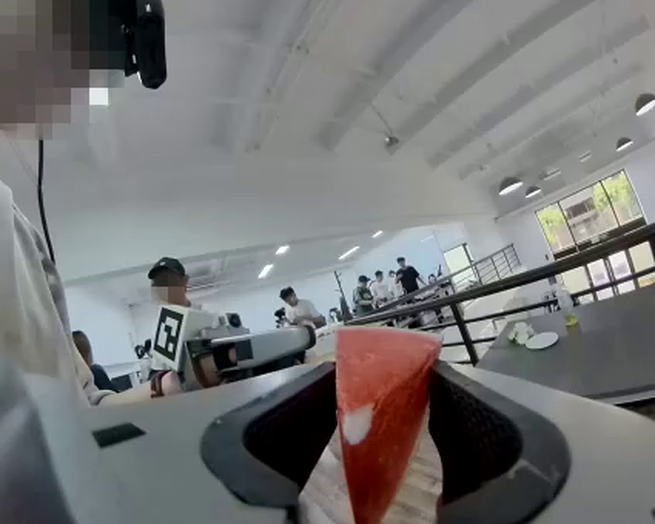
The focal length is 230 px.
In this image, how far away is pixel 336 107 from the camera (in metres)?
2.799

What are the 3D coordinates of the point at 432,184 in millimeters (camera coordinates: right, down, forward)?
(2285, -1763, 4655)

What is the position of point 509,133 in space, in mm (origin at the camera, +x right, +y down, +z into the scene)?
(3943, -2961, 3752)

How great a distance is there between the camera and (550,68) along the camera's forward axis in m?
2.035

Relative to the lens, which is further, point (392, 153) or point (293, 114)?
point (392, 153)

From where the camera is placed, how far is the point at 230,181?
103.43 inches

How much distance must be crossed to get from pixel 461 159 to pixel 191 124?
208.31 inches

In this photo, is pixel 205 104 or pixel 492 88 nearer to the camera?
pixel 205 104

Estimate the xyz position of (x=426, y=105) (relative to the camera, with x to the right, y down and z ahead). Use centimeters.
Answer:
(152.5, -264.0, 316.9)

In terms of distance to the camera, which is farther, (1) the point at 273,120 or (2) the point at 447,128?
(2) the point at 447,128

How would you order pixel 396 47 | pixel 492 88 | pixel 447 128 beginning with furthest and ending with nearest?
pixel 447 128
pixel 492 88
pixel 396 47

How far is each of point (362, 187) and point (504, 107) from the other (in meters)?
3.298

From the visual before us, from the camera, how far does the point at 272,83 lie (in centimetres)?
193.9

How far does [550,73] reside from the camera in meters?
2.134

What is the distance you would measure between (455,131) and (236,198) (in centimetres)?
425.1

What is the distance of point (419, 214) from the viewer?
4.108m

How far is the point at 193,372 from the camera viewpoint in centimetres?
22.0

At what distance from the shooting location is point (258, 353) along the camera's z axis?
224 mm

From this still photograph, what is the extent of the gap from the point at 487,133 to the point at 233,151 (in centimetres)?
477.4

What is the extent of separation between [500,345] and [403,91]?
137.71 inches

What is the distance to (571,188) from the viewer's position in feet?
13.716

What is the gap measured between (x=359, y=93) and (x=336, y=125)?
632 mm

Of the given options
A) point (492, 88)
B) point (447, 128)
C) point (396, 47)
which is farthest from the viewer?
point (447, 128)
